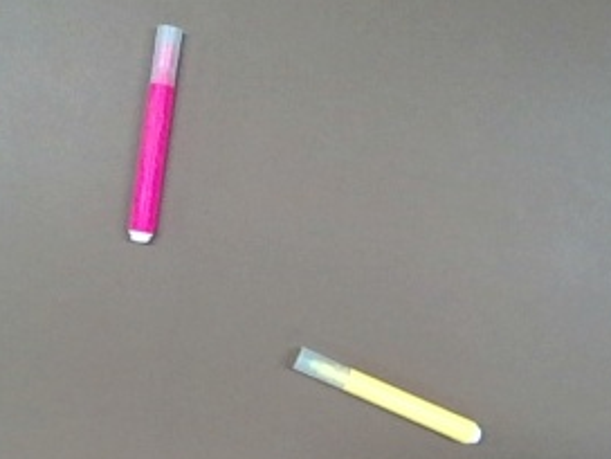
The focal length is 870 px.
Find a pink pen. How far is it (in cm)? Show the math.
Position in the image: (167, 37)
Endpoints: (140, 242), (170, 26)
Apparent size = √((170 − 140)² + (242 − 26)²) = 218 px
Physical size ≈ 13.5 cm
Distance from the camera = focal length × physical size ÷ apparent size = 870 × 13.5 ÷ 218 = 53.9 cm
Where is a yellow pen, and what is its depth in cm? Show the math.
Position in the image: (317, 365)
Endpoints: (296, 357), (481, 438)
Apparent size = √((481 − 296)² + (438 − 357)²) = 202 px
Physical size ≈ 13.5 cm
Distance from the camera = focal length × physical size ÷ apparent size = 870 × 13.5 ÷ 202 = 58.1 cm
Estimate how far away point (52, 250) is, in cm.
55.9
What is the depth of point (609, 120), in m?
0.555
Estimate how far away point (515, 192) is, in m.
0.560
